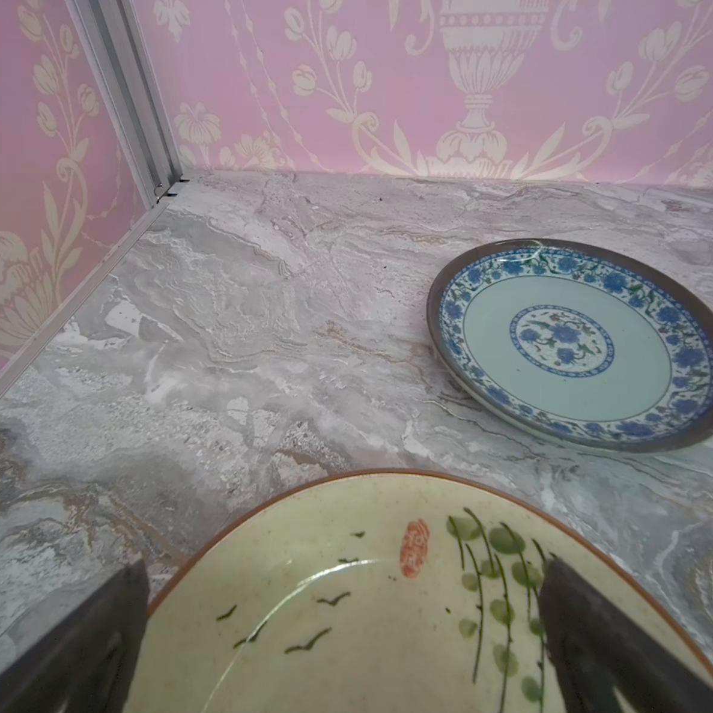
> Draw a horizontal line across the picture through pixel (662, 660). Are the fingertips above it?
Yes
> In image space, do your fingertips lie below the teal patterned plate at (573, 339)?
Yes
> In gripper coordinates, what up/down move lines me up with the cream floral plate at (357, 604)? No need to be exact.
Down: 5 cm
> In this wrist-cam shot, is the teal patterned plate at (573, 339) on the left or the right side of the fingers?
Right
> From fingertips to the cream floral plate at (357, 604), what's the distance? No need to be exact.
6 cm
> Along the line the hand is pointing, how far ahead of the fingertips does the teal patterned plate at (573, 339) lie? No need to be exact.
15 cm
